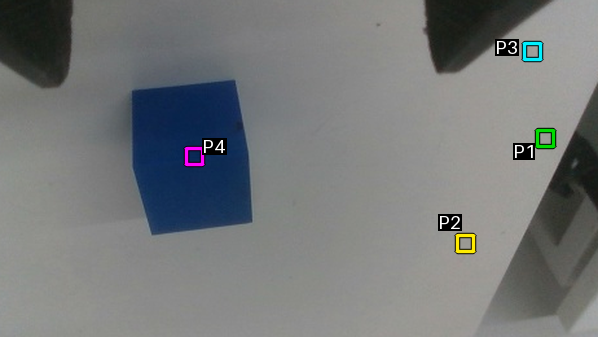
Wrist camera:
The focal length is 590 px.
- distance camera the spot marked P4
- About 23.2 cm.
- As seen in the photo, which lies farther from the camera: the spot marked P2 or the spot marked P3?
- The spot marked P2.
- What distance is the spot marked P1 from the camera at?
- About 34.3 cm.
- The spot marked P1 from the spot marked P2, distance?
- About 10.2 cm.
